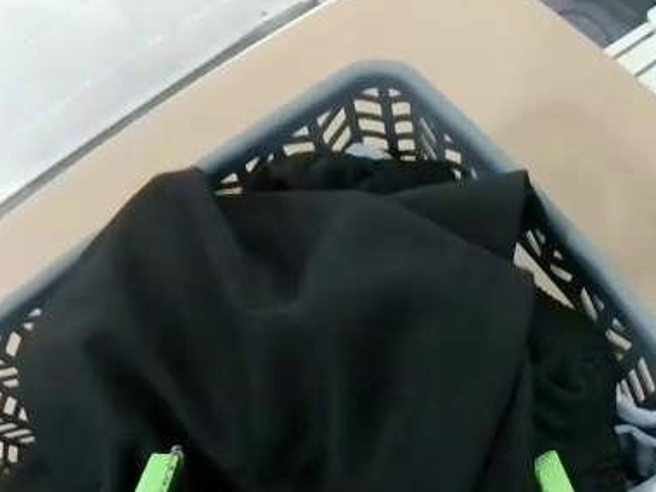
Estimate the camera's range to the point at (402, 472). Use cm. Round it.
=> 13 centimetres
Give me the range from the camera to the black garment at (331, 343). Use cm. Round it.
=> 15 centimetres
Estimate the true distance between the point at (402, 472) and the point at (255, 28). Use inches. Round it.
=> 65 inches
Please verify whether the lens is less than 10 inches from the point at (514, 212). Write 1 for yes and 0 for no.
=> 1
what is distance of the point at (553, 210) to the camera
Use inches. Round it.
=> 8 inches
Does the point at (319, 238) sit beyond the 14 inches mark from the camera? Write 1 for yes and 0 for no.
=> 0
